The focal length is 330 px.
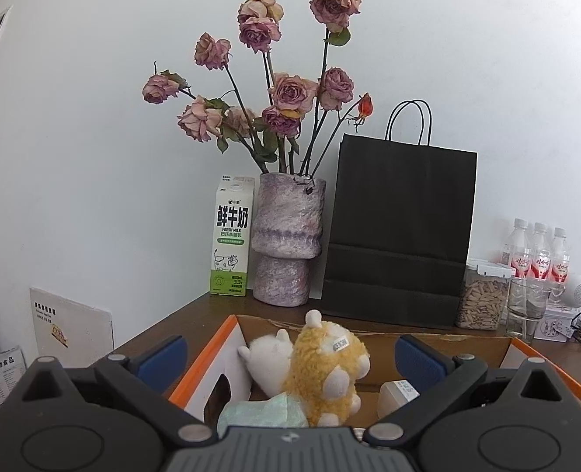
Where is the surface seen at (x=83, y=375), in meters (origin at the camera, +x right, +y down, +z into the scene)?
(-0.065, 0.042, 0.079)

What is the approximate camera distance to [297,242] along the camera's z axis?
1.906 feet

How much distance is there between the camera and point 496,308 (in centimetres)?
52.7

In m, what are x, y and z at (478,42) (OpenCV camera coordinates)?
(0.446, -0.474, 0.586)

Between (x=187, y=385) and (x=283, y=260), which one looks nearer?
(x=187, y=385)

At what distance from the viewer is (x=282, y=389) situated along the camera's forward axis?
0.835ft

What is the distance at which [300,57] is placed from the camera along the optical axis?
0.668 meters

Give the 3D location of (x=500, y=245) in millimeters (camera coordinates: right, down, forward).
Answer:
(464, 15, 615)

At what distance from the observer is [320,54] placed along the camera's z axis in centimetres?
65.9

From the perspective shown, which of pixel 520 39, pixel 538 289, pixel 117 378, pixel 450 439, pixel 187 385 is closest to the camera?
pixel 450 439

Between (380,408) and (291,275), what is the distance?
1.164 feet

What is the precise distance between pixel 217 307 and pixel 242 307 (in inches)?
1.83

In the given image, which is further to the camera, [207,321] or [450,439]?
[207,321]

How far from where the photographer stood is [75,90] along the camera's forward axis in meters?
0.790

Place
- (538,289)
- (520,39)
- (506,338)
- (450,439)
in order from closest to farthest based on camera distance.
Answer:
(450,439) < (506,338) < (538,289) < (520,39)

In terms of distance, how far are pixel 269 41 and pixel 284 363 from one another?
44.4 cm

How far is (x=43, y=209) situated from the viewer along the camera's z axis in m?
0.842

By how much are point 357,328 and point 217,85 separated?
61.7cm

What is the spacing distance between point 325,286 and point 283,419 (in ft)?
1.308

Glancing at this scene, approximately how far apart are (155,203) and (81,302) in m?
0.419

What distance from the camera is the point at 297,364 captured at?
8.97 inches

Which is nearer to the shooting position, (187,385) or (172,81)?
(187,385)

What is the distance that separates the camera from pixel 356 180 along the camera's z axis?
567 mm
